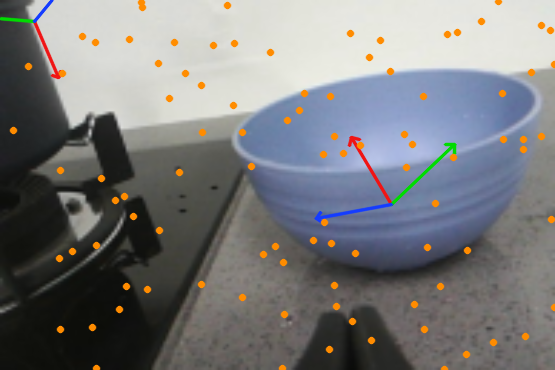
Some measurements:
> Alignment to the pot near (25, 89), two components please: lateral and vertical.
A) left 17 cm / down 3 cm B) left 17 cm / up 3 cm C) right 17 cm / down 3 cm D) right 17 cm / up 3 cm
B)
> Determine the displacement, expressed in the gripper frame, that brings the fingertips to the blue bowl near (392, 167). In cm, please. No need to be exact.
right 2 cm / up 1 cm / forward 10 cm
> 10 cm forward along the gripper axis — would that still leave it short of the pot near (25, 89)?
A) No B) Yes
B)
